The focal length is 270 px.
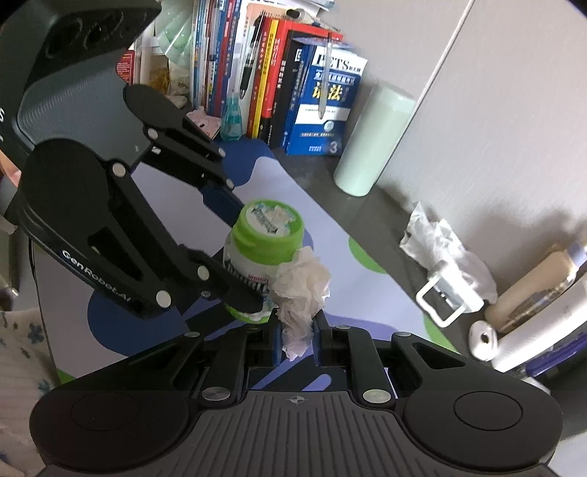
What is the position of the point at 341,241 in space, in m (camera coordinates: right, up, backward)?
(0.051, 0.015, -0.323)

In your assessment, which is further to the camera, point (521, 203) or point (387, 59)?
point (387, 59)

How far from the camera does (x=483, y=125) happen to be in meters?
0.271

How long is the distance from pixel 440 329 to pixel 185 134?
0.319 m

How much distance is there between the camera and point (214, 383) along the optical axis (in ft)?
0.197

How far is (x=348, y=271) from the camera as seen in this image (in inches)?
11.70

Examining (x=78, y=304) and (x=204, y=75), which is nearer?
(x=78, y=304)

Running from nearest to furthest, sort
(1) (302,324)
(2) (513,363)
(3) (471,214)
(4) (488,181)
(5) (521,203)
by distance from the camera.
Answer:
1. (1) (302,324)
2. (2) (513,363)
3. (5) (521,203)
4. (4) (488,181)
5. (3) (471,214)

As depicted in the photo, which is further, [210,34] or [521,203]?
[210,34]

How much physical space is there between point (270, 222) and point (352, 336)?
7.4cm

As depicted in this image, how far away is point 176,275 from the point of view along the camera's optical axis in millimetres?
105

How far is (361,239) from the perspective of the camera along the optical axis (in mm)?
339

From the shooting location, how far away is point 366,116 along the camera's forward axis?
31.0 centimetres

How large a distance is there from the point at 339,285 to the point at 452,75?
0.326m

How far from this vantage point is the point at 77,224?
0.227 ft

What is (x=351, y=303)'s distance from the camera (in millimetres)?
271

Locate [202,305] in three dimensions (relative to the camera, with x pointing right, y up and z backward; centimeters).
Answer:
(-8.4, -4.4, -22.4)

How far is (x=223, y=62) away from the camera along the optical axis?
32.4 centimetres

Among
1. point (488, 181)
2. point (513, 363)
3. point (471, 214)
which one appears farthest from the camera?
point (471, 214)

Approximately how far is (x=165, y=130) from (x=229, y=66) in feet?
0.925

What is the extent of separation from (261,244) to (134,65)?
364mm

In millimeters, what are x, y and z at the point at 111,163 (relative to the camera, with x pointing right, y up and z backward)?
(-79, 39, -90)

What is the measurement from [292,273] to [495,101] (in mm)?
351
